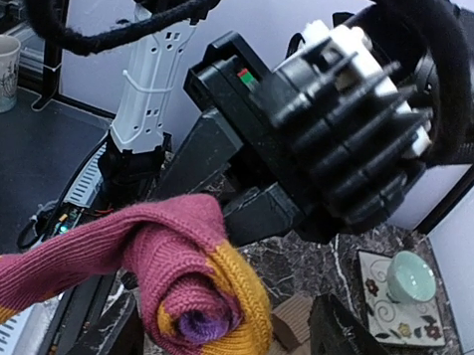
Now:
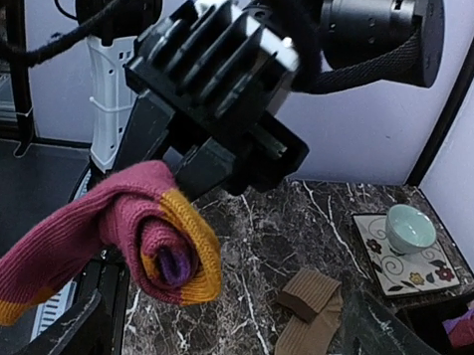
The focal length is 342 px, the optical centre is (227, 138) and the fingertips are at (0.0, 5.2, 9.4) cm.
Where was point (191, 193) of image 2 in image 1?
[240, 240]
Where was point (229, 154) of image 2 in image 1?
[292, 206]
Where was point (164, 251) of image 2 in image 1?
[193, 313]
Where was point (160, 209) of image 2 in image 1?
[209, 265]
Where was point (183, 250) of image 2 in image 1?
[220, 315]
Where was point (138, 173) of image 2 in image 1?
[189, 210]
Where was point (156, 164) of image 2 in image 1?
[208, 201]
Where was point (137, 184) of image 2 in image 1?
[187, 225]
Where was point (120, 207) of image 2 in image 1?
[158, 246]
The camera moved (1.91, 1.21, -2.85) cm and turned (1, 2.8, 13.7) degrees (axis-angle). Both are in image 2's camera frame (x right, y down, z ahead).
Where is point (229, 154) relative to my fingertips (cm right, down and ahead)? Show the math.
Same point in image 1: (292, 206)
Lens distortion: small
With the camera's turn undone = (292, 206) rotated by (-1, -2.8, -13.7) degrees = (290, 196)
Parallax in x = 290 - 229 = 61 px
Pixels from centre = 290 - 227 = 63 px
Depth = (focal length * move right - pixels from centre * move ahead) / parallax = (342 * 1.91 - 63 * (-2.85)) / 61 = (653.22 - (-179.55)) / 61 = 832.77 / 61 = 13.7 cm
Right of the camera = (x - centre x) * depth / focal length = (229 - 227) * 13.7 / 342 = 0.1 cm
Down from the camera = (y - centre y) * depth / focal length = (154 - 138) * 13.7 / 342 = 0.6 cm
From the fingertips = (right, down, depth) - fingertips = (0.1, 0.6, 13.7) - (0.0, 5.2, 9.4) = (0.1, -4.6, 4.3) cm
If I closed now, would that point be between the fingertips? no
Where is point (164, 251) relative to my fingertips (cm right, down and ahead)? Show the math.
Same point in image 1: (193, 313)
Lens distortion: too large to triangulate
Depth ≈ 10.7 cm
Right of the camera ≈ -2.1 cm
Down from the camera ≈ 3.7 cm
From the fingertips = (right, down, depth) - fingertips = (-2.1, 3.7, 10.7) - (0.0, 5.2, 9.4) = (-2.1, -1.5, 1.3) cm
If I closed now, would that point be between the fingertips? no
